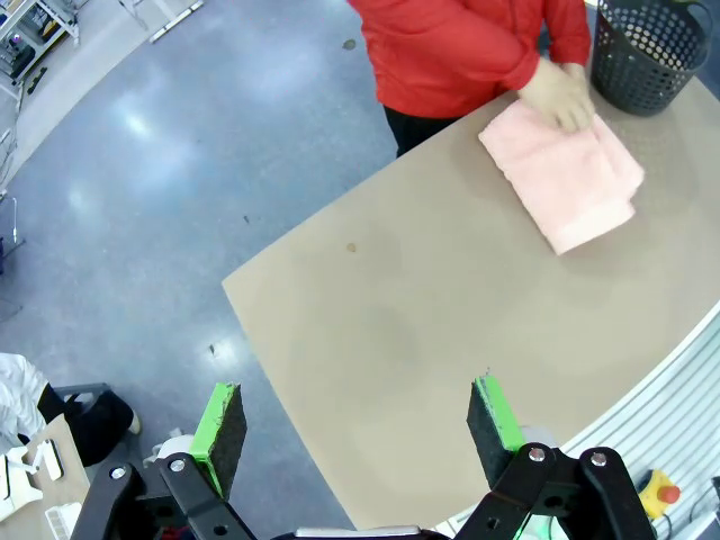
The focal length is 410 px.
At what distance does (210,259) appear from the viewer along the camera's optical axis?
6.097ft

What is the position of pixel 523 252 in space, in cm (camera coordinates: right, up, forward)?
(28.7, 4.2, 67.4)

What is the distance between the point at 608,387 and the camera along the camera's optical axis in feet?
1.908

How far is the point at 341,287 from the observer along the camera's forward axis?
2.406ft

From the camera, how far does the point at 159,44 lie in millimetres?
2488

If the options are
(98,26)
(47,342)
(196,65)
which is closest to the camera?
(47,342)

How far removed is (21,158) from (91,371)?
7.815 feet

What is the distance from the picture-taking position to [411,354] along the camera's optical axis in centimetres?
67.5

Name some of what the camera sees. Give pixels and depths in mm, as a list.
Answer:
- towel [565,173]: 611 mm

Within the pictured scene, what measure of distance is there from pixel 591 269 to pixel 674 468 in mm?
510

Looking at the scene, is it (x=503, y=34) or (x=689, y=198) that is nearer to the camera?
(x=503, y=34)

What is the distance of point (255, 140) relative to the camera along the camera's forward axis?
6.460 feet

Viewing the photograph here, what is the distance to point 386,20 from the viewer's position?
0.492 meters

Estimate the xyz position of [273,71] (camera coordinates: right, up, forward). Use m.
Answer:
(-0.483, 1.160, 2.076)

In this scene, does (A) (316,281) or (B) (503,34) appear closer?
(B) (503,34)

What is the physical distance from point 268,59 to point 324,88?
1.628 ft

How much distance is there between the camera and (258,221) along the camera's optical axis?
6.038 ft

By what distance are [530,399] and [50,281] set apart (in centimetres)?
278.0
